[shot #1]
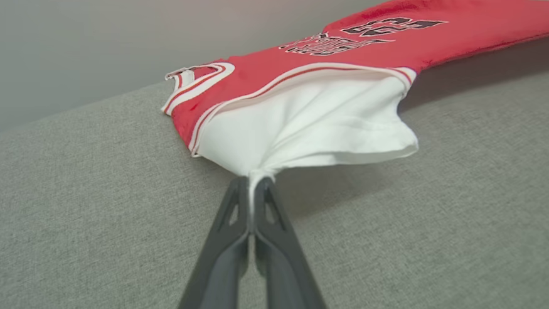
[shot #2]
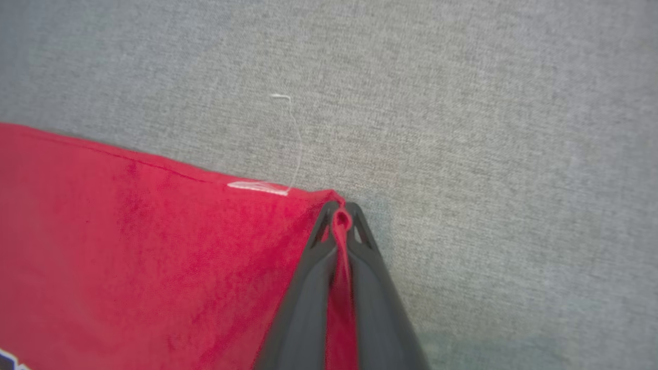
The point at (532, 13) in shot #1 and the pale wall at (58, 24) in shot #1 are 574 millimetres apart.
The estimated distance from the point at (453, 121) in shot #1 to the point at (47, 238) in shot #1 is 299 millimetres.
